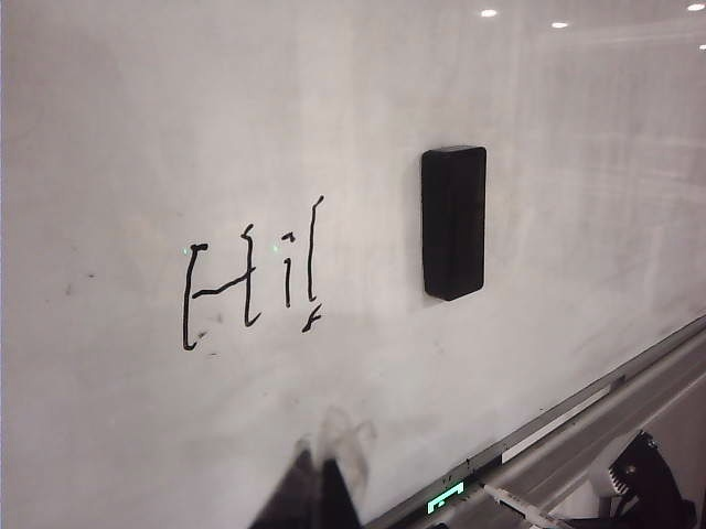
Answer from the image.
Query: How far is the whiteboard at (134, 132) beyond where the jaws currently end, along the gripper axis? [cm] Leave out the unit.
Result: 20.3
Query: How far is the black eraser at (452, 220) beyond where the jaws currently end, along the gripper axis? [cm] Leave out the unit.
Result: 30.7
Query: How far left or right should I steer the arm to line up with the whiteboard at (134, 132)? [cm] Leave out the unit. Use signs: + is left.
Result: 11.4
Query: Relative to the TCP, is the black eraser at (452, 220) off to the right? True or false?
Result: true
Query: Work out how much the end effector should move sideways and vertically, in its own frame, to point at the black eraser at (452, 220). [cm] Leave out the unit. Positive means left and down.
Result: (-7.9, 8.5)
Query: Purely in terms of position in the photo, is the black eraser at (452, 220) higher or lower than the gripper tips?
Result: higher
